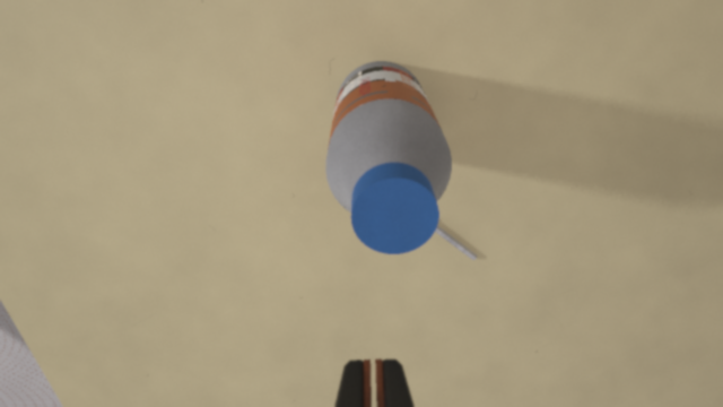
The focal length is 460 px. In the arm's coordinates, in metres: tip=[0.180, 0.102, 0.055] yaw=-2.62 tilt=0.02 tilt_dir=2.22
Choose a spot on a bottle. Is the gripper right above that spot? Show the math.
Bottle: at (388, 157)
Spot straight below the gripper: (368, 230)
Offset right in the image ≈ 0.007 m
Offset up in the image ≈ 0.019 m
Image right, in the arm's axes = (cos(yaw), sin(yaw)) = (cos(-2.62), sin(-2.62)) = (-0.867, -0.498)
Image up, in the arm's axes = (-sin(yaw), cos(yaw)) = (0.498, -0.867)
Move = offset right × image right + offset up × image up = 0.007 × (-0.867, -0.498) + 0.019 × (0.498, -0.867) = (0.003, -0.020) m
Goal = tip + move = (0.180, 0.102) + (0.003, -0.020) = (0.183, 0.082) m
Distance to move = √(0.003² + (-0.020)²) = 0.02022 m
Lined up (within 0.02 m)? 0.02022 ≥ 0.02, so no
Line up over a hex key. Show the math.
Hex key: at (455, 243)
Spot straight below the gripper: (368, 230)
Offset right in the image ≈ 0.058 m
Offset up in the image ≈ -0.091 m
Image right, in the arm's axes = (cos(yaw), sin(yaw)) = (cos(-2.62), sin(-2.62)) = (-0.867, -0.498)
Image up, in the arm's axes = (-sin(yaw), cos(yaw)) = (0.498, -0.867)
Move = offset right × image right + offset up × image up = 0.058 × (-0.867, -0.498) + (-0.091) × (0.498, -0.867) = (-0.096, 0.050) m
Goal = tip + move = (0.180, 0.102) + (-0.096, 0.050) = (0.084, 0.152) m
Distance to move = √((-0.096)² + 0.050²) = 0.108 m
Lined up to begin with (within 0.02 m)? 0.108 ≥ 0.02, so no
